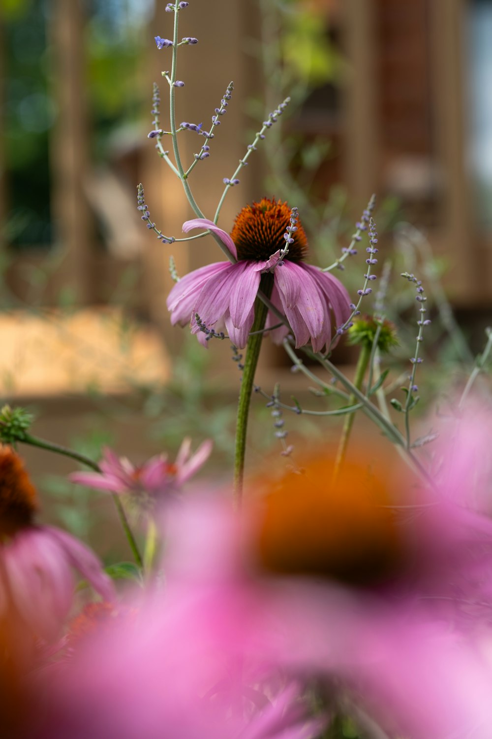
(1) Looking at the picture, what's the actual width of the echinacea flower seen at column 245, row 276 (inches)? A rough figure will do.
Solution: approx. 3 in
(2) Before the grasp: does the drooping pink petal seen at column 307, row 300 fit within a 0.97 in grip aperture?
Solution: yes
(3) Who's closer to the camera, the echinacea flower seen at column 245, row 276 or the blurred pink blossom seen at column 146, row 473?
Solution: the echinacea flower
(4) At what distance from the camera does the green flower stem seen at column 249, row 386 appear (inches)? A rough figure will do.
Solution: approx. 20 in
